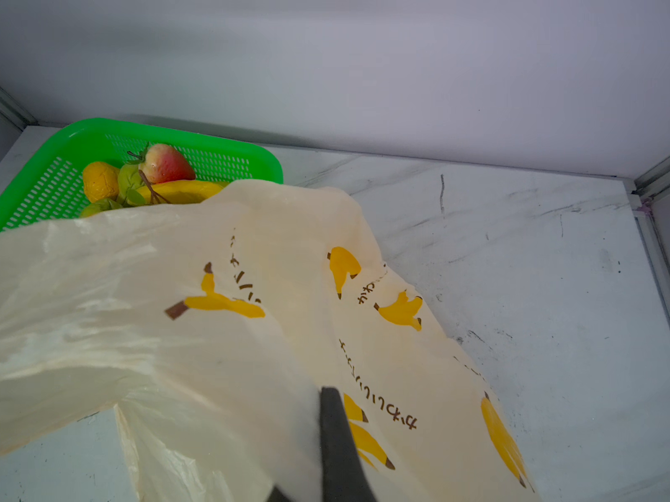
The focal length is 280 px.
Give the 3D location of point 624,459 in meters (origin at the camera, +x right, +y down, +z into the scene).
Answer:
(0.314, 0.213, 0.335)

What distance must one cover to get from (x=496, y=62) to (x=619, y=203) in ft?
0.966

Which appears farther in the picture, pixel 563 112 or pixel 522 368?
pixel 563 112

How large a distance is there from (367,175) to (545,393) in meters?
0.362

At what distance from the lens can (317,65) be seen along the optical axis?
38.9 cm

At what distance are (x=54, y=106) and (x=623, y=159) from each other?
3.326 ft

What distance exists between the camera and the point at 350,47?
364 mm

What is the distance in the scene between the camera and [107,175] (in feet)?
1.358

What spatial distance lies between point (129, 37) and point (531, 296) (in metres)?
0.666

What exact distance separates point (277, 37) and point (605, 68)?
40.5cm

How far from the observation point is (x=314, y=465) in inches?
2.94

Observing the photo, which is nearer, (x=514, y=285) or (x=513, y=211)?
(x=514, y=285)

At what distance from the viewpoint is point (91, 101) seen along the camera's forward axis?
19.45 inches

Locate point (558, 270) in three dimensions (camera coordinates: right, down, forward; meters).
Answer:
(0.311, 0.025, 0.417)

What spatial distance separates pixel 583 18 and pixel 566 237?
259 millimetres

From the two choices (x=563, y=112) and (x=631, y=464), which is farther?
(x=563, y=112)

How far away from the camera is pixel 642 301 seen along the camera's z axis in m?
0.401

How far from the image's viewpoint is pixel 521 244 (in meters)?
0.432

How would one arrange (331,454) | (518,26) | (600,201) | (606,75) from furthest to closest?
(600,201) → (606,75) → (518,26) → (331,454)

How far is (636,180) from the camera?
0.494 m

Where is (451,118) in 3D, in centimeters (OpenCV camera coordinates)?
(17.4, -18.9, 43.6)

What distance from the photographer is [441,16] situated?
1.066 feet

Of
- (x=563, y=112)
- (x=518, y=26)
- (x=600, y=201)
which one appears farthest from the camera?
(x=600, y=201)
